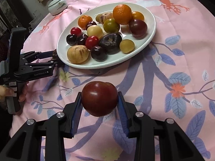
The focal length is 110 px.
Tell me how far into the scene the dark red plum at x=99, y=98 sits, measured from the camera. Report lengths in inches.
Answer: 3.8 in or so.
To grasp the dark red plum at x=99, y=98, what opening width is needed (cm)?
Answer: 3.8 cm wide.
